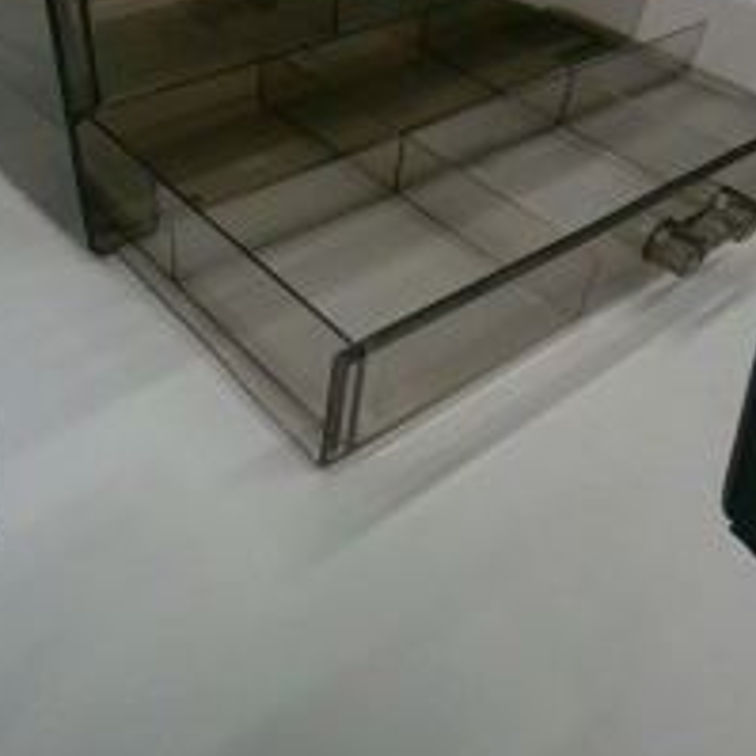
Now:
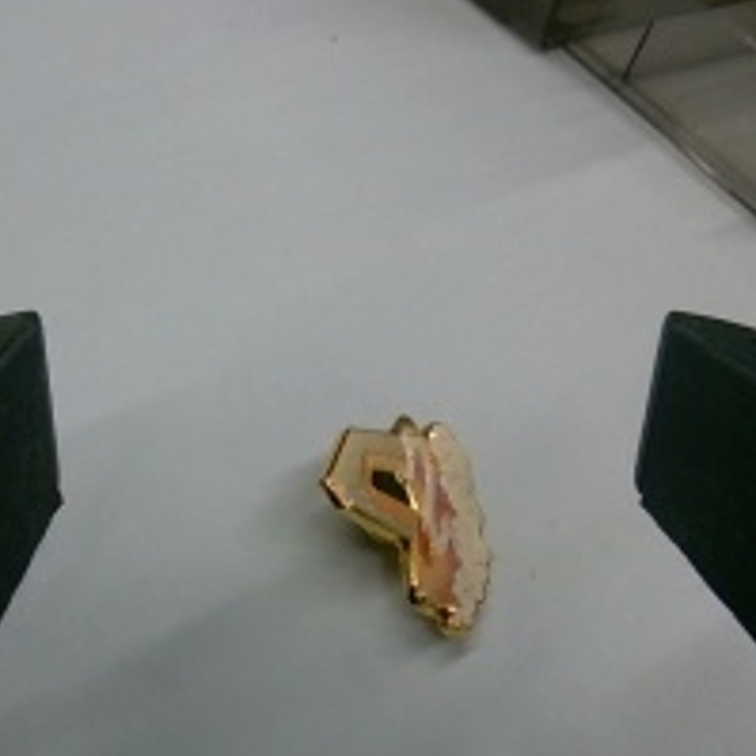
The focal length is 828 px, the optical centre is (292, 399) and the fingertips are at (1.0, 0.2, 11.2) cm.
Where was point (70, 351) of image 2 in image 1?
out of view
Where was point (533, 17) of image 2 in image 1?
[78, 223]
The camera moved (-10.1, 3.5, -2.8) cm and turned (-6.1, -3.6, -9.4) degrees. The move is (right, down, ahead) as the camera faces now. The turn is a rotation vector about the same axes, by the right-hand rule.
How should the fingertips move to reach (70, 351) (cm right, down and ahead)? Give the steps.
Same point in image 1: out of view, so can't triangulate
Depth ≈ 15.3 cm
Right of the camera = (x − centre x) × depth / focal length = (70 − 292) × 15.3 / 828 = -4.1 cm
Down from the camera = (y − centre y) × depth / focal length = (351 − 399) × 15.3 / 828 = -0.9 cm
Offset = (right, down, depth) − fingertips = (-4.1, -0.9, 15.3) − (1.0, 0.2, 11.2) = (-5.1, -1.1, 4.1) cm
Between the fingers? no
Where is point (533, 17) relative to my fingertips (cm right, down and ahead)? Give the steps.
Same point in image 1: (78, 223)
Lens distortion: small
Corrected for the turn = (78, 223) rotated by (6.1, 3.6, 9.4) degrees = (166, 102)
Shift in x = 166 − 533 = -367 px
Pixels from centre = 166 − 292 = -126 px
Depth = (focal length × move right − pixels from centre × move ahead) / shift = (828 × (-10.1) − (-126) × (-2.8)) / (-367) = (-8362.8 − 352.8) / (-367) = -8715.6 / (-367) = 23.7 cm
Right of the camera ≈ 6.9 cm
Down from the camera ≈ -11.1 cm
Offset = (right, down, depth) − fingertips = (6.9, -11.1, 23.7) − (1.0, 0.2, 11.2) = (5.9, -11.3, 12.5) cm
Between the fingers? no
